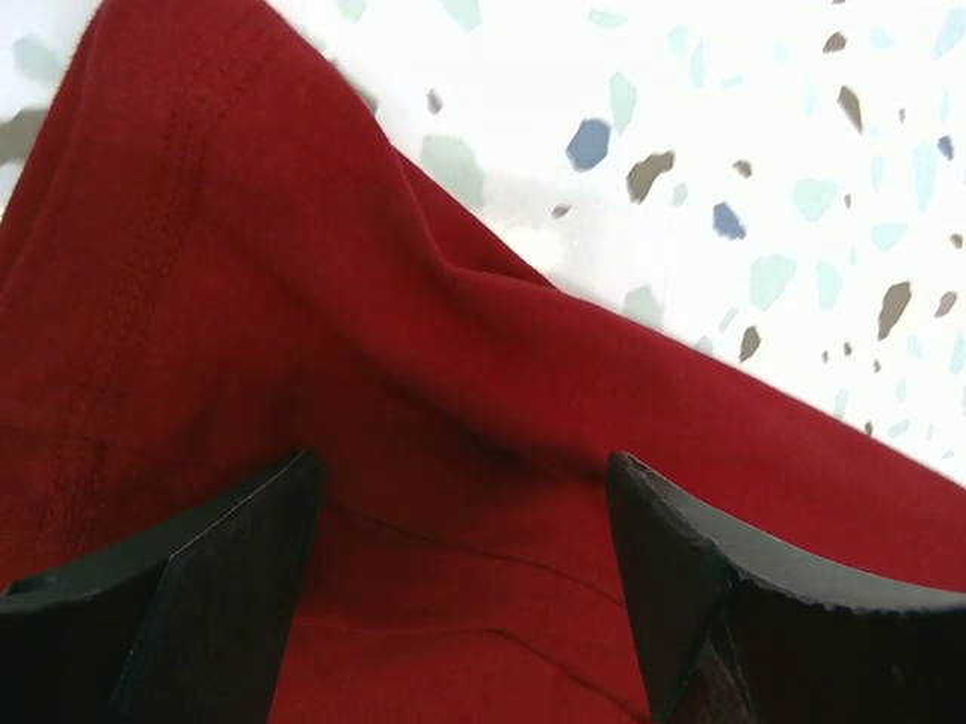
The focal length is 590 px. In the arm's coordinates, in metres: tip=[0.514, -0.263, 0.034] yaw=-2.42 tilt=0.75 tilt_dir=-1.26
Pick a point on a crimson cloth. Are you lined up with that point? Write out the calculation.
Crimson cloth: at (239, 282)
Spot straight below the gripper: (443, 447)
Gap right in the picture ≈ -0.049 m
Gap up in the picture ≈ 0.044 m
Picture right, in the arm's axes = (cos(yaw), sin(yaw)) = (cos(-2.42), sin(-2.42)) = (-0.751, -0.661)
Picture up, in the arm's axes = (-sin(yaw), cos(yaw)) = (0.661, -0.751)
Move = gap right * picture right + gap up * picture up = -0.049 * (-0.751, -0.661) + 0.044 * (0.661, -0.751) = (0.066, -0.001) m
New position = tip + move = (0.514, -0.263) + (0.066, -0.001) = (0.580, -0.264) m
Length of the move = sqrt(0.066^2 + (-0.001)^2) = 0.066 m
Lined up (within 0.02 m)? 0.066 >= 0.02, so no
